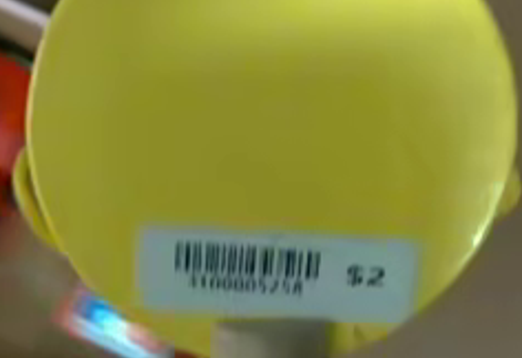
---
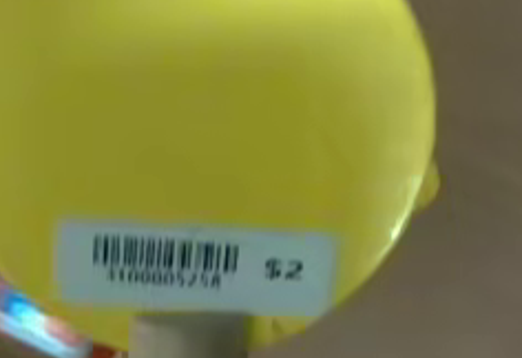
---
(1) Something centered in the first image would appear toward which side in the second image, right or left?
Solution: left
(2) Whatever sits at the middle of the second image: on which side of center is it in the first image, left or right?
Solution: right
